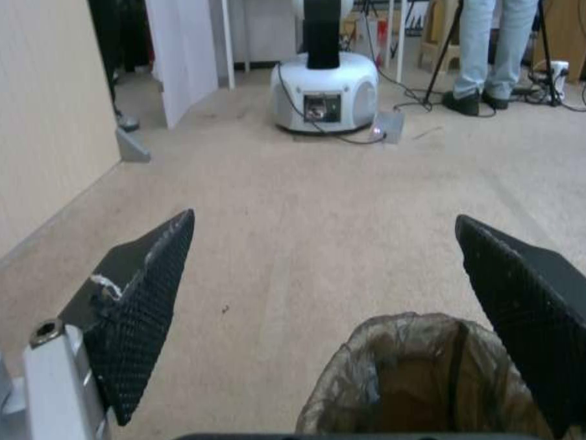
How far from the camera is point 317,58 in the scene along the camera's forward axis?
155.5 centimetres

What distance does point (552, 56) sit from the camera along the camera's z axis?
217.7 cm

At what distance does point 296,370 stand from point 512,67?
1.800 meters

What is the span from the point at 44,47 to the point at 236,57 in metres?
1.868

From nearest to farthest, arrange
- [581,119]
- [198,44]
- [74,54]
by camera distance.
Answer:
1. [74,54]
2. [581,119]
3. [198,44]

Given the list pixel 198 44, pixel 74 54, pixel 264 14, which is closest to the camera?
pixel 74 54

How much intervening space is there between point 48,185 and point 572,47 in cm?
298.1

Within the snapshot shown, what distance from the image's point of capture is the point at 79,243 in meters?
0.980

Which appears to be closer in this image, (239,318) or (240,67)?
(239,318)

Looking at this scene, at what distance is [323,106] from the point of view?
1.492 meters

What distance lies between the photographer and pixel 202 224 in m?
1.026

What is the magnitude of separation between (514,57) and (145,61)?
9.614 ft

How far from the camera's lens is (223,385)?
595 mm

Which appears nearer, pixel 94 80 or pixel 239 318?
pixel 239 318

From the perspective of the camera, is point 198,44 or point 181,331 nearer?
point 181,331

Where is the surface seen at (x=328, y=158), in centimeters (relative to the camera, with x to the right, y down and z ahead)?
(15.7, -20.1, 137.9)

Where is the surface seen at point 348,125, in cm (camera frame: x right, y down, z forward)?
(26.6, -34.1, 151.9)

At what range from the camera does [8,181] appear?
3.175ft

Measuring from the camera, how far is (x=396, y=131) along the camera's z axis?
1475mm

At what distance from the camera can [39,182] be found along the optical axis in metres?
1.072

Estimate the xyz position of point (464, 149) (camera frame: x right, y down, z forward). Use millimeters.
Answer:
(757, -232, 1391)

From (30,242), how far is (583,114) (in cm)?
251.6

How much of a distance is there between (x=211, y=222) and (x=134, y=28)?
2.502 metres
